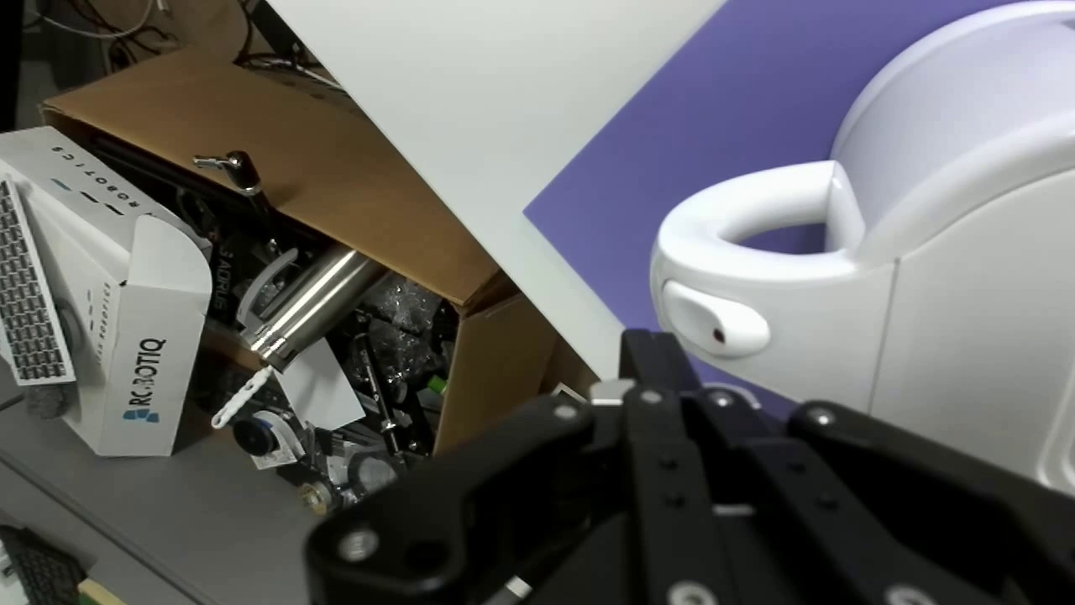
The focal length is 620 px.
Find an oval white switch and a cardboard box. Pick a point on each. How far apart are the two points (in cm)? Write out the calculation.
Oval white switch: at (715, 322), depth ≈ 17.2 cm
Cardboard box: at (121, 253), depth ≈ 87.8 cm
Difference in the image plane ≈ 65.1 cm
Depth difference = 87.8 - 17.2 = 70.6 cm
Total distance = √(difference in the image plane² + depth difference²) = √(65.1² + 70.6²) = 96.0 cm
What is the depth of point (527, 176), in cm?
37.8
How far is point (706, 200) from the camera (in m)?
0.218
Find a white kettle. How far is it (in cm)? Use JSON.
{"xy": [909, 324], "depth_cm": 14.8}
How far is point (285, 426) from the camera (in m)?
1.052
